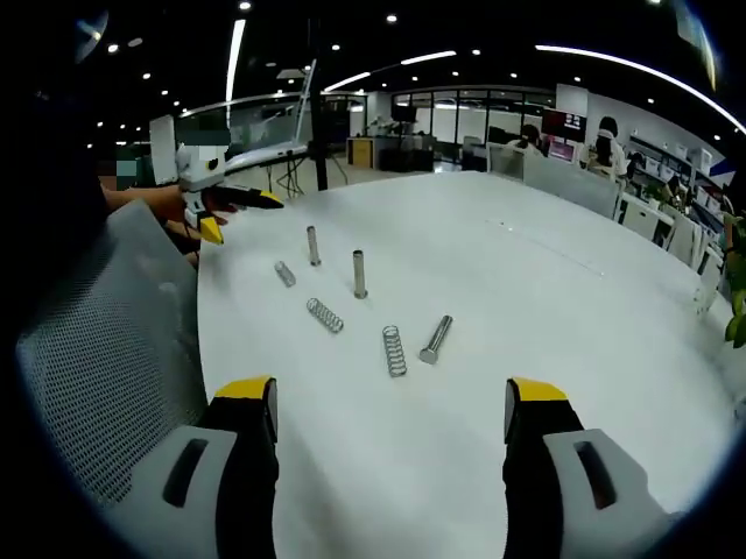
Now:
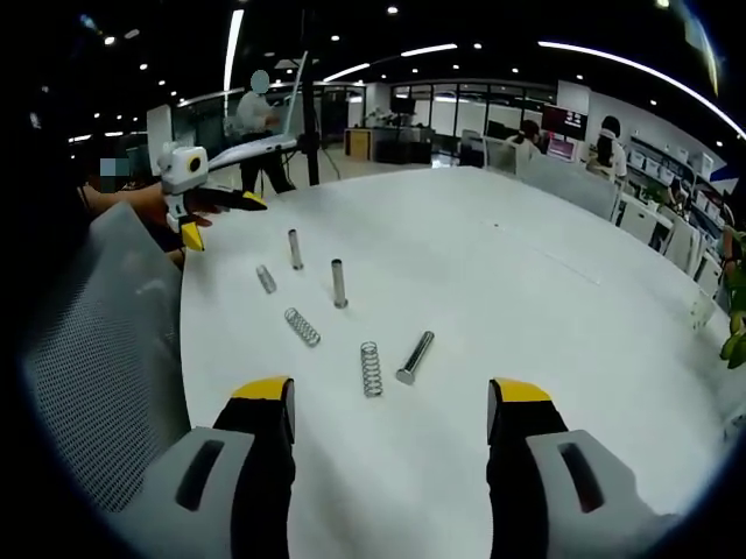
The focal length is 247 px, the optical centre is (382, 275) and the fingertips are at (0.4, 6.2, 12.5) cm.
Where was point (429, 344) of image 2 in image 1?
[448, 326]
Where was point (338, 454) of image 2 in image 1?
[358, 441]
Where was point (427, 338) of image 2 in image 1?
[445, 321]
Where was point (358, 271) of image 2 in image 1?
[377, 266]
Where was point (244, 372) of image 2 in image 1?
[264, 362]
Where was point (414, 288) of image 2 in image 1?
[430, 279]
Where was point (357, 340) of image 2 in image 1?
[379, 325]
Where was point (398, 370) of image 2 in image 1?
[421, 351]
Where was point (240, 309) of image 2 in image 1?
[260, 302]
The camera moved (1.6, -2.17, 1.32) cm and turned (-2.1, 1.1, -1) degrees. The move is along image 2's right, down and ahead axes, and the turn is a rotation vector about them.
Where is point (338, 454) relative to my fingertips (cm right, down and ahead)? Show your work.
Same point in image 1: (358, 441)
Lens distortion: too large to triangulate
Depth ≈ 14.5 cm
Right of the camera ≈ -3.3 cm
Down from the camera ≈ 13.3 cm
From the fingertips = (right, down, depth) - fingertips = (-3.3, 13.3, 14.5) - (0.4, 6.2, 12.5) = (-3.7, 7.1, 2.0) cm
Between the fingers? no
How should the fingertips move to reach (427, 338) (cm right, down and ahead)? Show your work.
Same point in image 1: (445, 321)
Lens distortion: small
Without the rotation = (445, 321) rotated by (2.1, -1.1, 1) degrees = (439, 313)
Shift in y = 313 - 338 = -25 px
Pixels from centre = 313 - 275 = 38 px
Depth = (focal length × move down - pixels from centre × move ahead) / shift = (247 × (-2.17) - 38 × 1.32) / (-25) = (-535.99 - 50.16) / (-25) = -586.15 / (-25) = 23.4 cm
Right of the camera ≈ 4.4 cm
Down from the camera ≈ 6.2 cm
From the fingertips = (right, down, depth) - fingertips = (4.4, 6.2, 23.4) - (0.4, 6.2, 12.5) = (4.0, 0.0, 10.9) cm
Between the fingers? no
